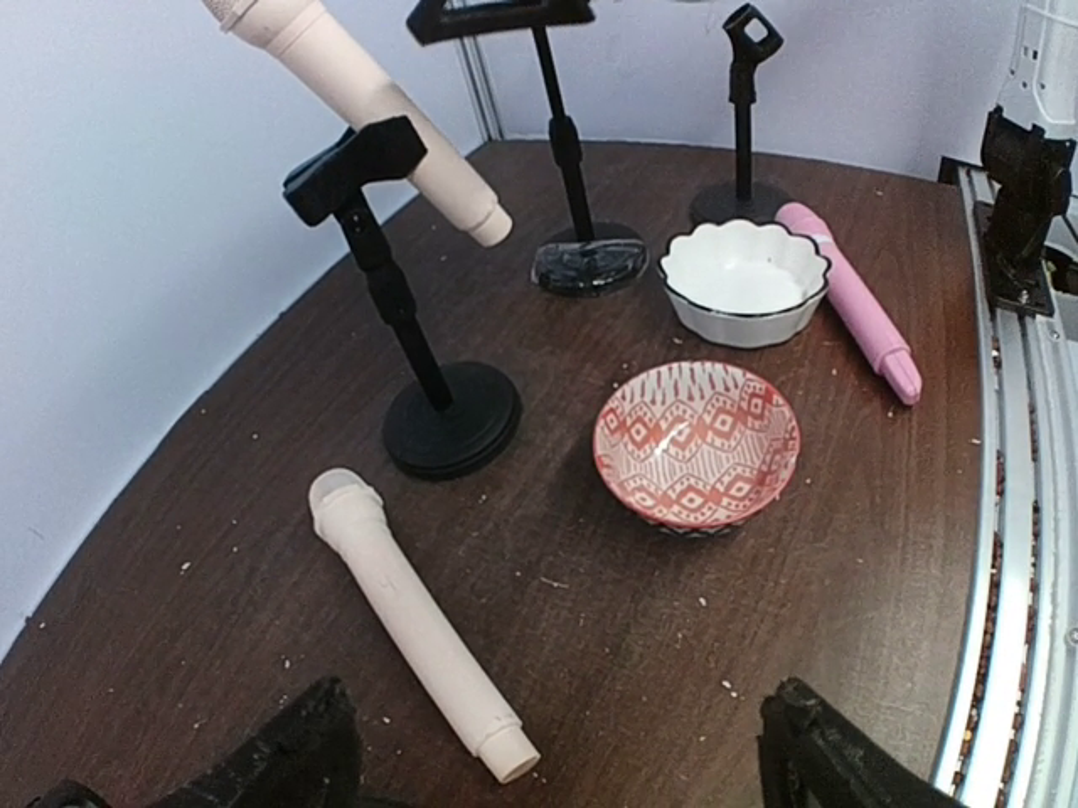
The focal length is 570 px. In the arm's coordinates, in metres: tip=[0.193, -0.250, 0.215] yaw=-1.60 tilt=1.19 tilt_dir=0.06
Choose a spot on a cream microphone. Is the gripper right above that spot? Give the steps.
Cream microphone: pixel (297, 32)
Spot straight below the gripper: (644, 800)
Gap right in the picture ≈ -0.105 m
Gap up in the picture ≈ 0.249 m
Picture right, in the arm's axes = (cos(yaw), sin(yaw)) = (cos(-1.60), sin(-1.60)) = (-0.029, -1.000)
Picture up, in the arm's axes = (-sin(yaw), cos(yaw)) = (1.000, -0.029)
Move = gap right · picture right + gap up · picture up = -0.105 · (-0.029, -1.000) + 0.249 · (1.000, -0.029) = (0.252, 0.098) m
Target = tip + move = (0.193, -0.250) + (0.252, 0.098) = (0.445, -0.152) m
Distance to move = √(0.252² + 0.098²) = 0.270 m
Lined up (within 0.02 m)? 0.270 ≥ 0.02, so no
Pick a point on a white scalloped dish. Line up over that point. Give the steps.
White scalloped dish: pixel (747, 285)
Spot straight below the gripper: (644, 800)
Gap right in the picture ≈ 0.124 m
Gap up in the picture ≈ 0.377 m
Picture right, in the arm's axes = (cos(yaw), sin(yaw)) = (cos(-1.60), sin(-1.60)) = (-0.029, -1.000)
Picture up, in the arm's axes = (-sin(yaw), cos(yaw)) = (1.000, -0.029)
Move = gap right · picture right + gap up · picture up = 0.124 · (-0.029, -1.000) + 0.377 · (1.000, -0.029) = (0.373, -0.135) m
Target = tip + move = (0.193, -0.250) + (0.373, -0.135) = (0.566, -0.385) m
Distance to move = √(0.373² + (-0.135)²) = 0.397 m
Lined up to begin with (within 0.02 m)? 0.397 ≥ 0.02, so no
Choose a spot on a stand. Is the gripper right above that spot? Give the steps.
Stand: pixel (450, 421)
Spot straight below the gripper: (644, 800)
Gap right in the picture ≈ -0.119 m
Gap up in the picture ≈ 0.255 m
Picture right, in the arm's axes = (cos(yaw), sin(yaw)) = (cos(-1.60), sin(-1.60)) = (-0.029, -1.000)
Picture up, in the arm's axes = (-sin(yaw), cos(yaw)) = (1.000, -0.029)
Move = gap right · picture right + gap up · picture up = -0.119 · (-0.029, -1.000) + 0.255 · (1.000, -0.029) = (0.258, 0.112) m
Target = tip + move = (0.193, -0.250) + (0.258, 0.112) = (0.451, -0.138) m
Distance to move = √(0.258² + 0.112²) = 0.281 m
Lined up (within 0.02 m)? 0.281 ≥ 0.02, so no
